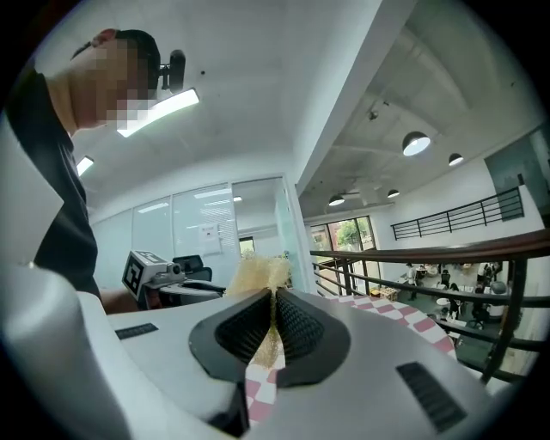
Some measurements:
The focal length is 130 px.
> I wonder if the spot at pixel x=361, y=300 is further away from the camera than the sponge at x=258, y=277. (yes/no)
Yes
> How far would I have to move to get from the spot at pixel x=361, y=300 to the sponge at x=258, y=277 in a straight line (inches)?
About 32.4 in, straight-line.
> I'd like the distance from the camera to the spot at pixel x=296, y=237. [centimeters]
The spot at pixel x=296, y=237 sits about 198.1 cm away.
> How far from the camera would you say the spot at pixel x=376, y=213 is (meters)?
It's about 5.021 m away.
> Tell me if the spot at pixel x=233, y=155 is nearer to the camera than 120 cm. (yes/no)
No
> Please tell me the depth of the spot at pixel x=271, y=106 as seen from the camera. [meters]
Roughly 1.620 m.
